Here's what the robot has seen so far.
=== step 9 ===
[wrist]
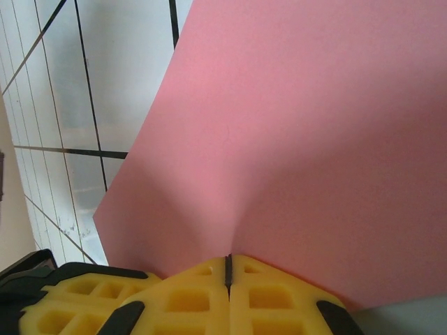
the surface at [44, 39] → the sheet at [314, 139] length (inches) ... 10
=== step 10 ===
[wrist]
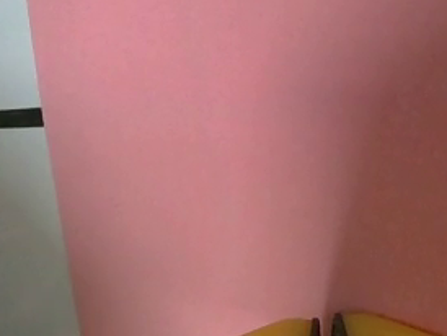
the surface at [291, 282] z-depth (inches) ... 4
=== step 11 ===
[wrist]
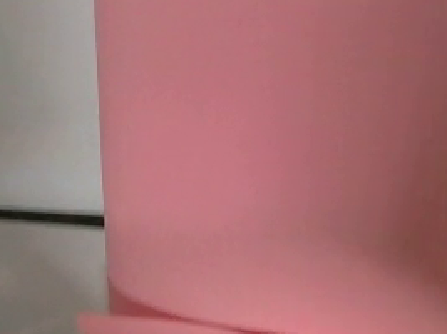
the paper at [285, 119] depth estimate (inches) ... 5
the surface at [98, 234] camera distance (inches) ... 7
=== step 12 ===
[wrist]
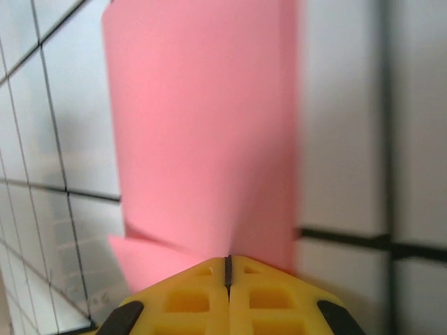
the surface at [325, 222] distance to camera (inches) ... 3
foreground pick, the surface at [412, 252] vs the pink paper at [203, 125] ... surface at [412, 252]
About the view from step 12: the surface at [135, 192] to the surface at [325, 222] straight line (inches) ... 4
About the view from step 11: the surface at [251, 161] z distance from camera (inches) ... 5
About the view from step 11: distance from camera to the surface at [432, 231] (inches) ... 4
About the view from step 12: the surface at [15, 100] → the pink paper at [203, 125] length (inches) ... 9
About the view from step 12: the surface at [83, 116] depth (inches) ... 6
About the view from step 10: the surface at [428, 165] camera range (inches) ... 3
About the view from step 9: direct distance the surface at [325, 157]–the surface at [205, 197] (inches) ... 2
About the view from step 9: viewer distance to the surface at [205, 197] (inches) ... 4
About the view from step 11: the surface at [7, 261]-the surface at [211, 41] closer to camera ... surface at [211, 41]
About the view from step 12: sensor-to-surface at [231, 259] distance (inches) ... 3
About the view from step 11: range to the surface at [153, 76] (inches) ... 6
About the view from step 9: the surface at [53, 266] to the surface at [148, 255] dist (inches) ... 2
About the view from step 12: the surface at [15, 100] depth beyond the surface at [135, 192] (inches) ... 4
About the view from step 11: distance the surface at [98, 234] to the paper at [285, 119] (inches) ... 3
